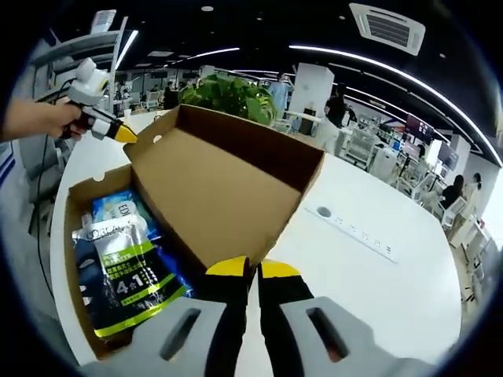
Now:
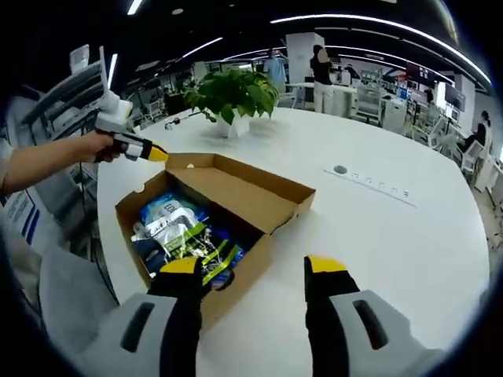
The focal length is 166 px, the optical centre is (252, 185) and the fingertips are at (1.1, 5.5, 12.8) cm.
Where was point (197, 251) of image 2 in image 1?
[136, 277]
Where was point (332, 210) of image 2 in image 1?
[307, 256]
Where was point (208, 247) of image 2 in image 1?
[150, 276]
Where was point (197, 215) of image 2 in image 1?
[149, 230]
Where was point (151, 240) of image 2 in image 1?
[90, 244]
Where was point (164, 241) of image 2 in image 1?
[103, 251]
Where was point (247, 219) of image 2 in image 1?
[197, 254]
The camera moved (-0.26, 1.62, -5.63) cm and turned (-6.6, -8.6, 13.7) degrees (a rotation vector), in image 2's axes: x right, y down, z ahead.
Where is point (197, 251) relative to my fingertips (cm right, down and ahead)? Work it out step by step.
In image 1: (136, 277)
Lens distortion: too large to triangulate
Estimated depth ≈ 20.9 cm
Right of the camera ≈ -7.7 cm
Down from the camera ≈ 9.1 cm
From the fingertips = (right, down, depth) − fingertips = (-7.7, 9.1, 20.9) − (1.1, 5.5, 12.8) = (-8.8, 3.6, 8.1) cm
Between the fingers? no
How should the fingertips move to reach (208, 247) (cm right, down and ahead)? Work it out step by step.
In image 1: (150, 276)
Lens distortion: too large to triangulate
Estimated depth ≈ 21.6 cm
Right of the camera ≈ -6.1 cm
Down from the camera ≈ 8.6 cm
From the fingertips = (right, down, depth) − fingertips = (-6.1, 8.6, 21.6) − (1.1, 5.5, 12.8) = (-7.2, 3.1, 8.8) cm
Between the fingers? no
